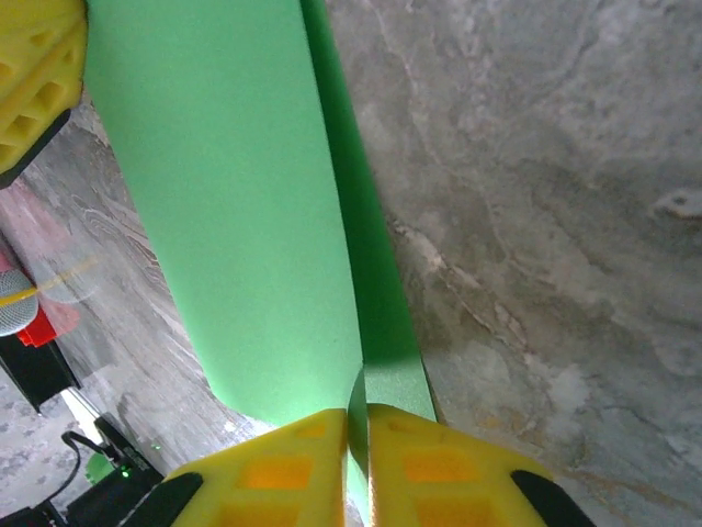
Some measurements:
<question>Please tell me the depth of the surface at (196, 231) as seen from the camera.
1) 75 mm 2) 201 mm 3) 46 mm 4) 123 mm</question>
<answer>4)</answer>
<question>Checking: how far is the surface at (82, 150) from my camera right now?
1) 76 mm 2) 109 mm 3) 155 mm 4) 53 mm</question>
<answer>3)</answer>
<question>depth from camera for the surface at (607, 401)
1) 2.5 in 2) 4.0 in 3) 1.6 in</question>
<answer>1)</answer>
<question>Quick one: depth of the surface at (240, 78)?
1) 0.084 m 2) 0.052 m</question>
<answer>1)</answer>
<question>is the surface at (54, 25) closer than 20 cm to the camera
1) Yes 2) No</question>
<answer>1)</answer>
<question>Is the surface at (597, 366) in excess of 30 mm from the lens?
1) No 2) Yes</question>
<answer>2)</answer>
